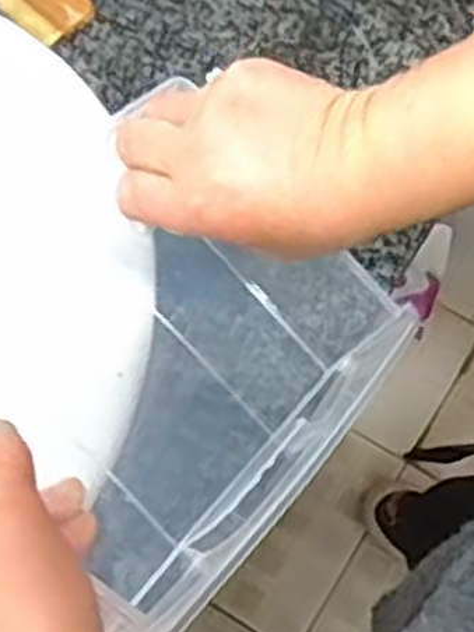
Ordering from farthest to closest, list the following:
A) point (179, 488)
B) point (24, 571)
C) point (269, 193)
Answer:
point (179, 488) → point (269, 193) → point (24, 571)

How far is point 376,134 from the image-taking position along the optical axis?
383mm

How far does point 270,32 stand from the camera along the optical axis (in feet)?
2.154

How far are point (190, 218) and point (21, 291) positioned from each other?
25.9cm

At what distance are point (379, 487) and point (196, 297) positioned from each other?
30.93 inches

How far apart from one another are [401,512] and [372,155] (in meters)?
0.927

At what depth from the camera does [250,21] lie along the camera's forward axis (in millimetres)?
663

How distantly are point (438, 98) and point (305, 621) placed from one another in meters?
1.006

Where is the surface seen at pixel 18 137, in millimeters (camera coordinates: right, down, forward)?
(-142, -116, 664)

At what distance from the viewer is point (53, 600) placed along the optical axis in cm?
29.3

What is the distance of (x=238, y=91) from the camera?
0.411 metres

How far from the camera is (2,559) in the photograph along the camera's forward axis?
0.291 meters

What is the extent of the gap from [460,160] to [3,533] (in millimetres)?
211

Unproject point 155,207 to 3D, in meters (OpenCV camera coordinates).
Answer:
(-0.034, -0.046, 0.426)

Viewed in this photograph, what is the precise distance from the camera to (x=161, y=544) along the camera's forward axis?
40.1 centimetres

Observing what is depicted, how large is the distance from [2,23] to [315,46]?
205 mm

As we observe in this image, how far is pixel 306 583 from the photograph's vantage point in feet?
4.180

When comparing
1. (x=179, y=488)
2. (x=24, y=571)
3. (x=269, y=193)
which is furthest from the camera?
(x=179, y=488)

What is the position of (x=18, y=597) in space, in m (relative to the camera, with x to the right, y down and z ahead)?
(-0.064, 0.084, 0.289)

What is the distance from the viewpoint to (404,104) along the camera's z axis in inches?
14.96

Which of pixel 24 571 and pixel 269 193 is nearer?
pixel 24 571
